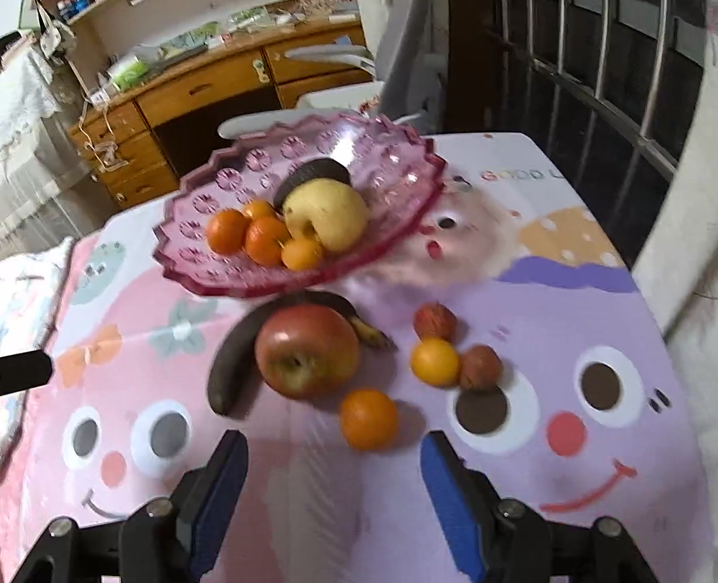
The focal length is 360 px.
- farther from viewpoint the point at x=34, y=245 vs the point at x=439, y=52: the point at x=34, y=245
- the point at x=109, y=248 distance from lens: 44 cm
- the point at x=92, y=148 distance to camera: 105 cm
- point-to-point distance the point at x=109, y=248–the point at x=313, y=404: 41 cm
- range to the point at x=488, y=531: 6 cm
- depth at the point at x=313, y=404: 25 cm
